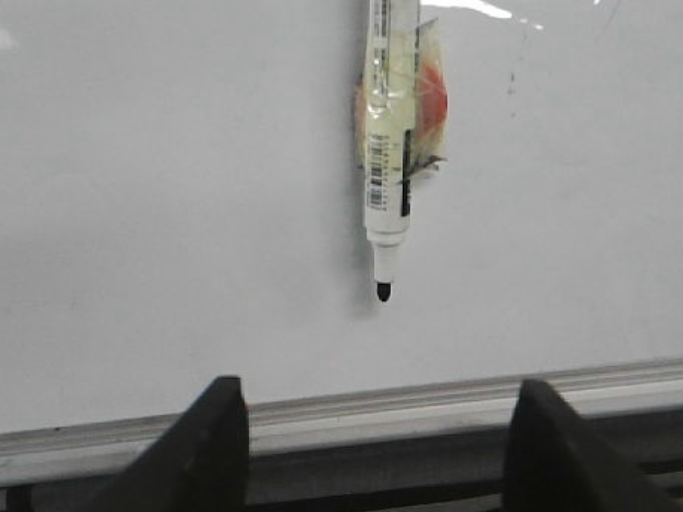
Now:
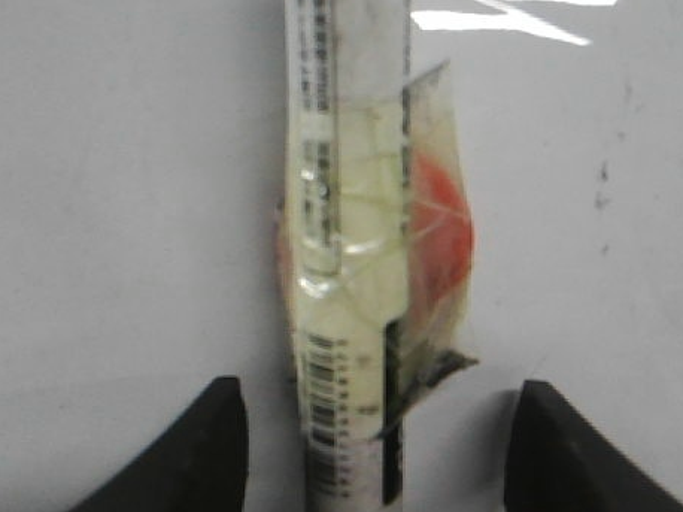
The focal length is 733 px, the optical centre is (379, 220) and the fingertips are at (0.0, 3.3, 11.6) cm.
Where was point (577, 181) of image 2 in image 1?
[499, 81]
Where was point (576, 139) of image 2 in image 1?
[498, 60]
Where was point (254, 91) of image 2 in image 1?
[342, 32]
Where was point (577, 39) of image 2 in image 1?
[500, 11]
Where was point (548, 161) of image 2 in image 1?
[484, 70]
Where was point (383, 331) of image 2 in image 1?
[404, 133]
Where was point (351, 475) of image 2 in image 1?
[387, 199]
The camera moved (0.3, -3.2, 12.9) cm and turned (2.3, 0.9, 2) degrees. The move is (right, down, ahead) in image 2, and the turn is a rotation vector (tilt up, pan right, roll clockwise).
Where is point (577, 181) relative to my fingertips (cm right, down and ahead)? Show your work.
In image 1: (499, 81)
Lens distortion: small
Corrected for the turn = (499, 81) rotated by (-2.3, -0.9, -2) degrees = (482, 108)
Parallax in x = 482 - 577 = -95 px
Pixels from centre = 482 - 379 = 103 px
Depth = (focal length × move right - pixels from centre × move ahead) / parallax = (733 × 0.3 - 103 × 12.9) / (-95) = (219.9 - 1328.7) / (-95) = -1108.8 / (-95) = 11.7 cm
Right of the camera = (x - centre x) × depth / focal length = (577 - 379) × 11.7 / 733 = 3.2 cm
Down from the camera = (y - centre y) × depth / focal length = (181 - 220) × 11.7 / 733 = -0.6 cm
Offset = (right, down, depth) - fingertips = (3.2, -0.6, 11.7) - (0.0, 3.3, 11.6) = (3.2, -3.9, 0.1) cm
Between the fingers? no
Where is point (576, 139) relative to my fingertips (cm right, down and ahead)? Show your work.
In image 1: (498, 60)
Lens distortion: small
Corrected for the turn = (498, 60) rotated by (-2.3, -0.9, -2) degrees = (480, 87)
Parallax in x = 480 - 576 = -96 px
Pixels from centre = 480 - 379 = 101 px
Depth = (focal length × move right - pixels from centre × move ahead) / parallax = (733 × 0.3 - 101 × 12.9) / (-96) = (219.9 - 1302.9) / (-96) = -1083 / (-96) = 11.3 cm
Right of the camera = (x - centre x) × depth / focal length = (576 - 379) × 11.3 / 733 = 3.0 cm
Down from the camera = (y - centre y) × depth / focal length = (139 - 220) × 11.3 / 733 = -1.2 cm
Offset = (right, down, depth) - fingertips = (3.0, -1.2, 11.3) - (0.0, 3.3, 11.6) = (3.0, -4.5, -0.3) cm
Between the fingers? no
